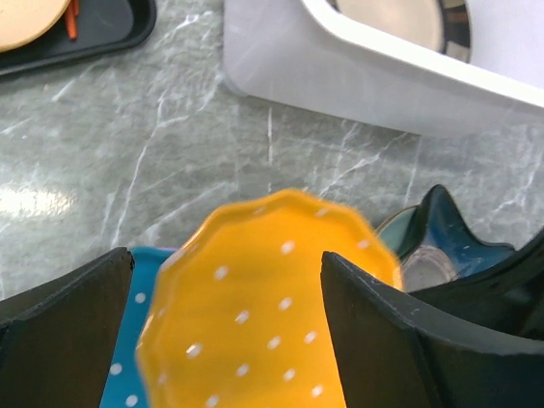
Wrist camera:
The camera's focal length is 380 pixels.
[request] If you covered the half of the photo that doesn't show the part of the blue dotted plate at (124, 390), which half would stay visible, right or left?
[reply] left
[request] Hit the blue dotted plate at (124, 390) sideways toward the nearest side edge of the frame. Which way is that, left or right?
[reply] left
